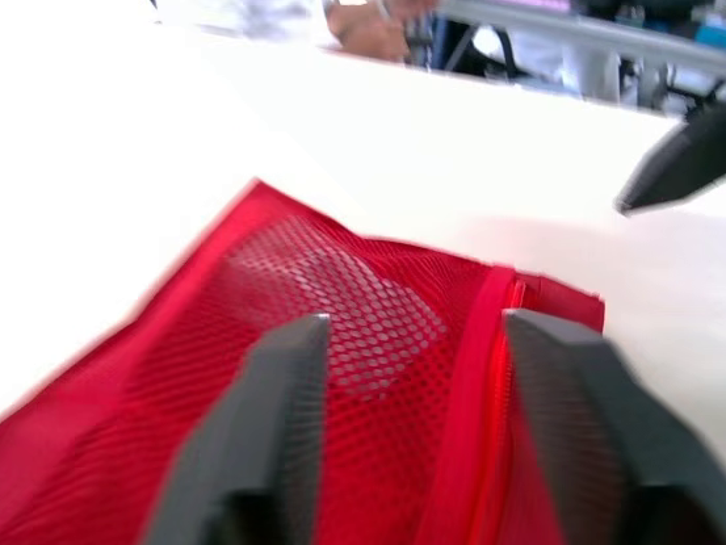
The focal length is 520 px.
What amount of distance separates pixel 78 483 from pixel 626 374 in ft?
0.479

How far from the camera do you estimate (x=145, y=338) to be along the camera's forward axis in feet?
0.628

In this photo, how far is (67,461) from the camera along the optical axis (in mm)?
149

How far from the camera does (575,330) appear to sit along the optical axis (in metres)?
0.084

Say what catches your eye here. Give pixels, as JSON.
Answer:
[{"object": "mesh pocket", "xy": [344, 306]}]

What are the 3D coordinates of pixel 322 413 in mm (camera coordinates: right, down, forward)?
(-6, 23, 82)

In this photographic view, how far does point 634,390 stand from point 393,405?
0.109 meters

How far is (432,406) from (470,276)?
0.068 metres

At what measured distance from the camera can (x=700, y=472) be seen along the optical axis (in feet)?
0.196

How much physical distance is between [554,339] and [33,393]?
0.564ft

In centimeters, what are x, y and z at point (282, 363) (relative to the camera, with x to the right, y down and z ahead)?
(-1.1, 1.3, 7.4)

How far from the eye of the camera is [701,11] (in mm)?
1115

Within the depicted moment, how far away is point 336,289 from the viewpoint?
0.209 metres

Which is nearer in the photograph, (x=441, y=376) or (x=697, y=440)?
(x=697, y=440)

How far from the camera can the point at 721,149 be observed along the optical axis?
19.5 centimetres

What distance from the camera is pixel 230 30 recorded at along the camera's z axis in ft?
2.469

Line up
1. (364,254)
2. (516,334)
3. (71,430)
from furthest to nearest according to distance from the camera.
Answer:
(364,254)
(71,430)
(516,334)

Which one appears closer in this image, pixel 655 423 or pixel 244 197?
pixel 655 423
